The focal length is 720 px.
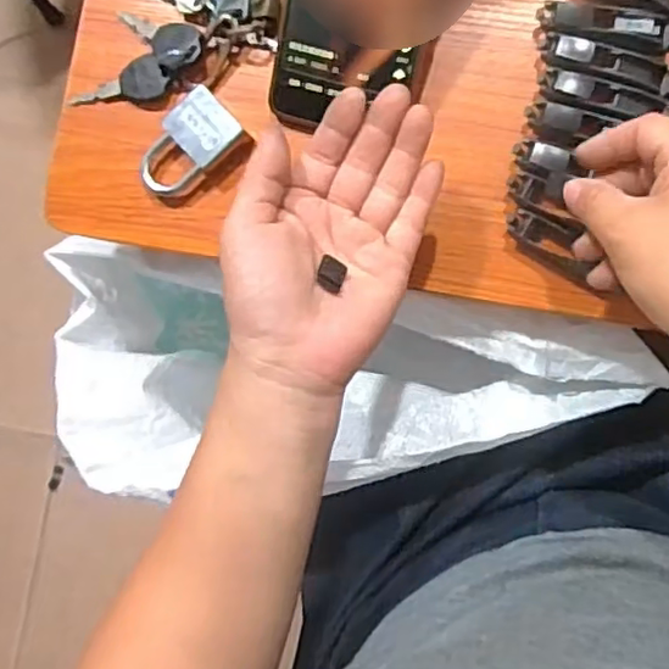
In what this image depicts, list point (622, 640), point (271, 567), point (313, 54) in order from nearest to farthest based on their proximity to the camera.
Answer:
1. point (622, 640)
2. point (271, 567)
3. point (313, 54)

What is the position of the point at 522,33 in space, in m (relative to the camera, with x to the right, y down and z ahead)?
(0.105, -0.168, 0.381)

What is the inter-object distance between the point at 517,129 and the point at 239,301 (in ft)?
0.61

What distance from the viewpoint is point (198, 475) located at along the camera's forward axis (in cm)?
33.7

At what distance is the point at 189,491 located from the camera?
340mm

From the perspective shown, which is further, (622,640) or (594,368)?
(594,368)

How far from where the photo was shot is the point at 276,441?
1.043 ft

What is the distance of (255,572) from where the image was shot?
32.9cm

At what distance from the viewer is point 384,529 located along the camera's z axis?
46.1 centimetres

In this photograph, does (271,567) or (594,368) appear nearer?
(271,567)

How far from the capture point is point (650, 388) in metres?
0.41

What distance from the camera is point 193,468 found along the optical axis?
0.34 meters

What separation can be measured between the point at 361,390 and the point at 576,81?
0.742ft

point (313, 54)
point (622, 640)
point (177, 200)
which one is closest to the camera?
point (622, 640)

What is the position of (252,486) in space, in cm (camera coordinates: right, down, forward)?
(-3.3, 6.3, 32.2)

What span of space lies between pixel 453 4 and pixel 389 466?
248 millimetres

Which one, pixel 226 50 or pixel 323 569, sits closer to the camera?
pixel 226 50

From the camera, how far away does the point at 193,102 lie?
1.301 ft

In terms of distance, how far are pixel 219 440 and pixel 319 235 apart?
0.332 ft

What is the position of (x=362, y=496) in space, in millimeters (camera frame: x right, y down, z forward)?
(19, 100, 472)

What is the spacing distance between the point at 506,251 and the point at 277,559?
0.628ft

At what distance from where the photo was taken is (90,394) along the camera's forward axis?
496 millimetres

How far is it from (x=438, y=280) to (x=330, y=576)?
0.20 m
